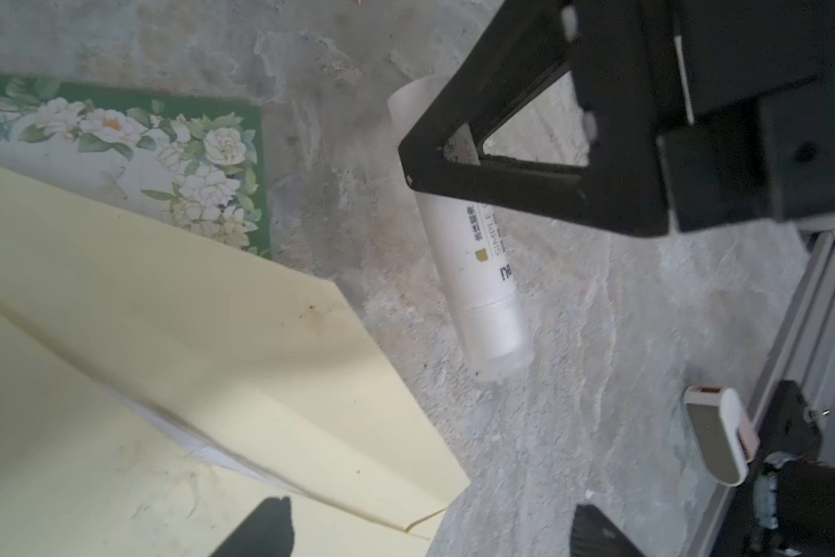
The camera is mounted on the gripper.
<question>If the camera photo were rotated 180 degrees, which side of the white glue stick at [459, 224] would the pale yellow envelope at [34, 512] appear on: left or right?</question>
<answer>right</answer>
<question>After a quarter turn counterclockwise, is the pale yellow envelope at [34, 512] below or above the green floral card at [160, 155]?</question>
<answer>below</answer>
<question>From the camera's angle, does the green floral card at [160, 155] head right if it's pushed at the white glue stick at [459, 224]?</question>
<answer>yes</answer>
